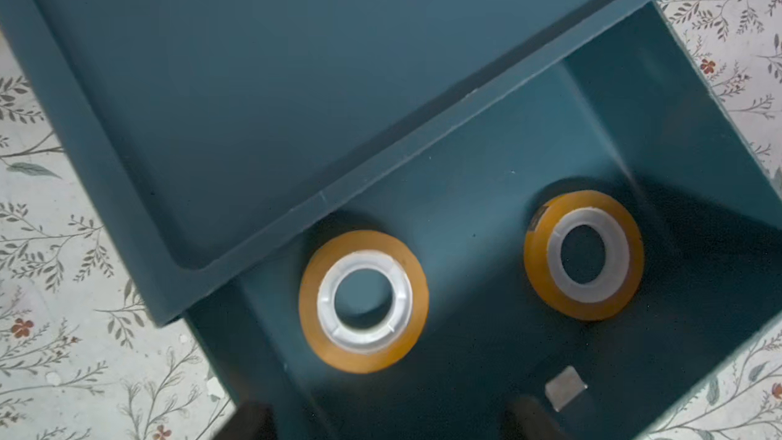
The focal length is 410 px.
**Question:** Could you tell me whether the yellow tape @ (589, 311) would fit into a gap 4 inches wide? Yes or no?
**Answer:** yes

